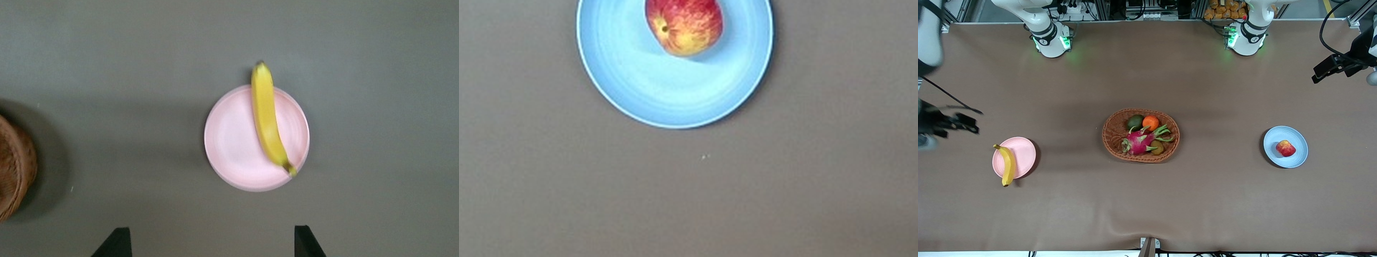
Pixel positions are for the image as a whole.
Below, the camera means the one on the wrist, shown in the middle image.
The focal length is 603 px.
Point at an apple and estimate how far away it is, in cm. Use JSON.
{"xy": [686, 17], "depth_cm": 54.9}
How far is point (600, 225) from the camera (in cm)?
67.1
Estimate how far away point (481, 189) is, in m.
0.669
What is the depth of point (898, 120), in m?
0.635
